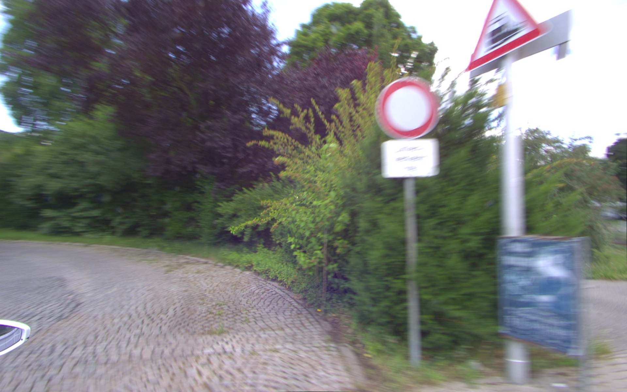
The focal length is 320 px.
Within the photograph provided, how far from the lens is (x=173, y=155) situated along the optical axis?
435 inches

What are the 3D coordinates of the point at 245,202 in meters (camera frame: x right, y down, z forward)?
(-2.13, 0.02, 9.93)

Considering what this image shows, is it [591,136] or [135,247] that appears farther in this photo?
[135,247]

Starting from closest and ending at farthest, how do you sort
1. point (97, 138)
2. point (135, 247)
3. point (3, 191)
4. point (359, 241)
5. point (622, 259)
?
point (359, 241)
point (622, 259)
point (135, 247)
point (97, 138)
point (3, 191)

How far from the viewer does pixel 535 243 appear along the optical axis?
2.72 meters

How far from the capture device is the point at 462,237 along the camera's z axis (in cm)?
321

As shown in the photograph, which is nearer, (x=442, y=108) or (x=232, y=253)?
(x=442, y=108)

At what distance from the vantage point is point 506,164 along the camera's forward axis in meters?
3.36

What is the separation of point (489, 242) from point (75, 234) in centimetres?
1677

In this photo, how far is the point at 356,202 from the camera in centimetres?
413

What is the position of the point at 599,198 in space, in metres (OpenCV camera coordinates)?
(8.30, -0.10, 9.31)

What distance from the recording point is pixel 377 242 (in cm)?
343

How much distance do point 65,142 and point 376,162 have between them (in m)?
17.8

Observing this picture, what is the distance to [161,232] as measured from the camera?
569 inches

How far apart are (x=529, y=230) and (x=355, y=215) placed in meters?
2.38

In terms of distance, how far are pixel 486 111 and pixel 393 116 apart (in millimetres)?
1444

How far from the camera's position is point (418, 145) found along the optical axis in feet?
10.4

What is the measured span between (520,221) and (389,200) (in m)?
1.22

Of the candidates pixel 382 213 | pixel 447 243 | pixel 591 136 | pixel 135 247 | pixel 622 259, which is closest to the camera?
pixel 447 243

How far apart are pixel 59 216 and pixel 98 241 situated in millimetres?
3013

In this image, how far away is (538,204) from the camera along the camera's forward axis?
124 inches

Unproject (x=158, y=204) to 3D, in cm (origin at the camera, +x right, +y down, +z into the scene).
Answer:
(-663, 11, 1366)

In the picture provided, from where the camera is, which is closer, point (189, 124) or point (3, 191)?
point (189, 124)
